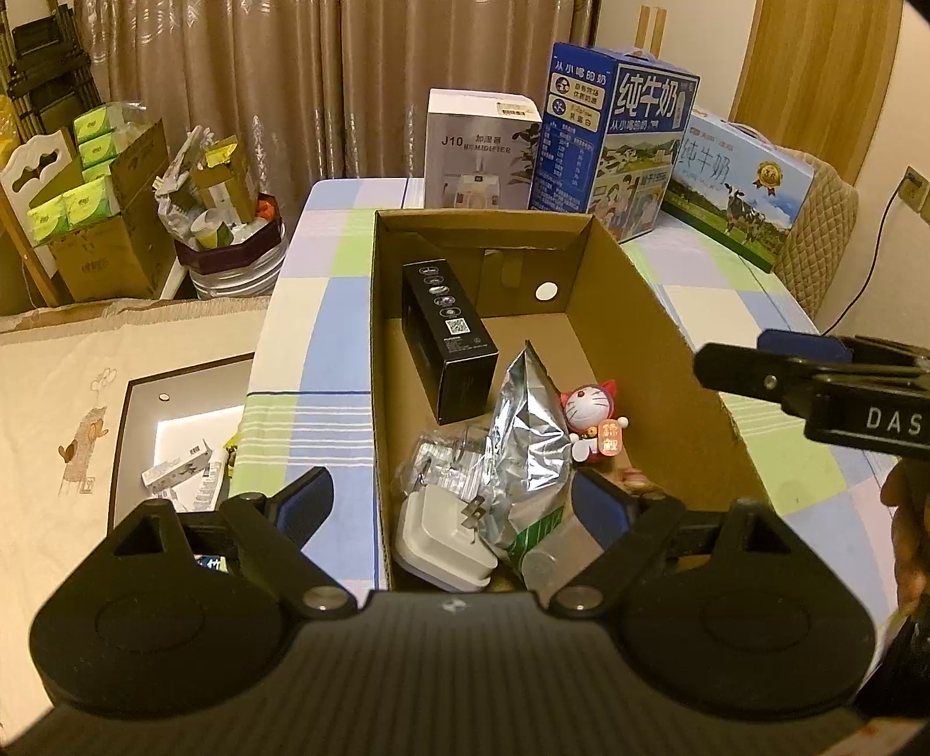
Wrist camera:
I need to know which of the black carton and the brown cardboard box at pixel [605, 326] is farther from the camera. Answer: the brown cardboard box
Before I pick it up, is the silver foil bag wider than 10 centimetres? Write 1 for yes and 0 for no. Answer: 0
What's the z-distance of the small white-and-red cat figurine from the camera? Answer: 34 centimetres
